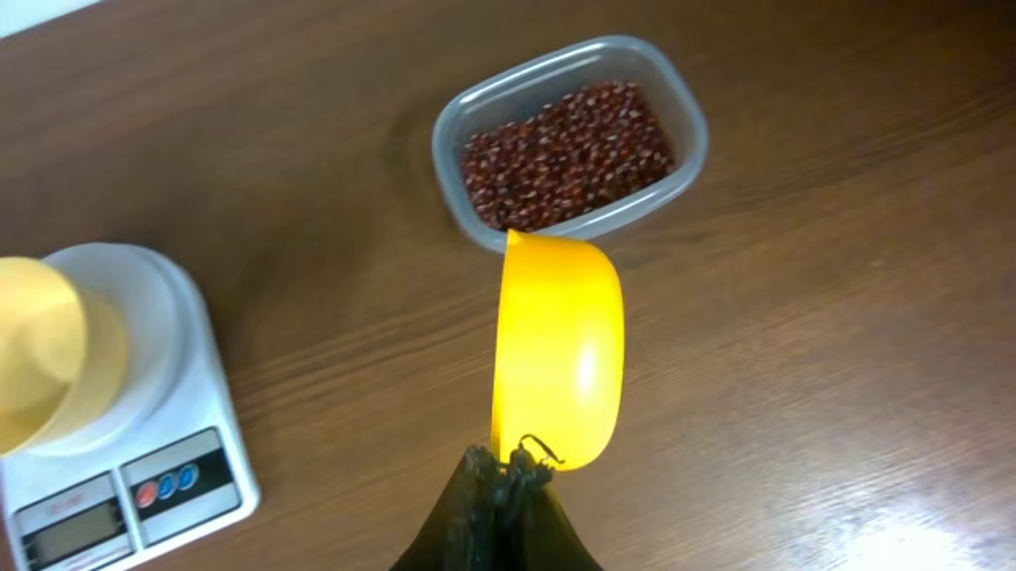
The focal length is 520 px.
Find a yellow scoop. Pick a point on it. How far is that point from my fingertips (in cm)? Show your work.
Where the fingertips would meet: at (502, 474), depth ≈ 9.5 cm
Yellow scoop: at (559, 364), depth ≈ 10.4 cm
Ahead = object depth - fingertip depth = 10.4 - 9.5 = 0.9 cm
Right of the fingertips ≈ 1.1 cm
Down from the fingertips ≈ -1.9 cm
Distance = √(ahead² + right² + down²) = √(0.9² + 1.1² + (-1.9)²) = 2.4 cm
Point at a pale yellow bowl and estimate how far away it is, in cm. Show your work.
Pixel: (40, 354)
Edge pixels: (64, 276), (64, 435)
Size in the image = 435 - 276 = 159 px
Actual size ≈ 9.3 cm
Depth = focal length × actual size / size in the image = 520 × 9.3 / 159 = 30.4 cm
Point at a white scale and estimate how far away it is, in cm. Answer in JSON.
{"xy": [138, 484], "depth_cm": 33.1}
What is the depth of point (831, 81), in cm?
39.3
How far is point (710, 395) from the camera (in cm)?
33.8
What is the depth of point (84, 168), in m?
0.425
